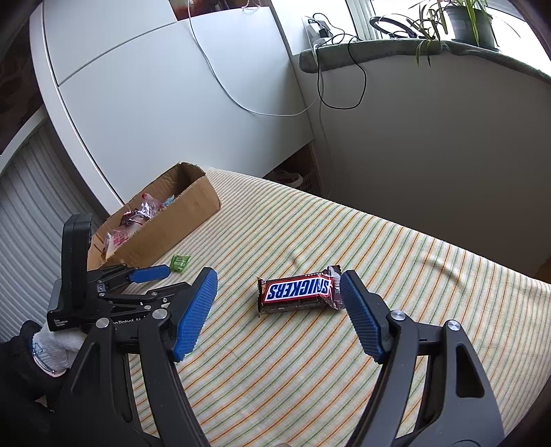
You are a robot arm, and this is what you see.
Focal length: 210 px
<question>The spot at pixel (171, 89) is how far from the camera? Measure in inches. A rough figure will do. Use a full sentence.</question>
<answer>The camera is separated from the spot at pixel (171, 89) by 15 inches.</answer>
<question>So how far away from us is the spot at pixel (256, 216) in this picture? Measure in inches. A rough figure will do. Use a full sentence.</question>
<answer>From the viewpoint of this photo, the spot at pixel (256, 216) is 11 inches away.</answer>
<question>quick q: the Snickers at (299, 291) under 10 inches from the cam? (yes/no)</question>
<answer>yes</answer>
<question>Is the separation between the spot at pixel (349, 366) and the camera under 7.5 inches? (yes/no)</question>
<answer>yes</answer>
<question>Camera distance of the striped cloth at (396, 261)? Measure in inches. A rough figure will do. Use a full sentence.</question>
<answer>The distance between the lens and the striped cloth at (396, 261) is 7 inches.</answer>
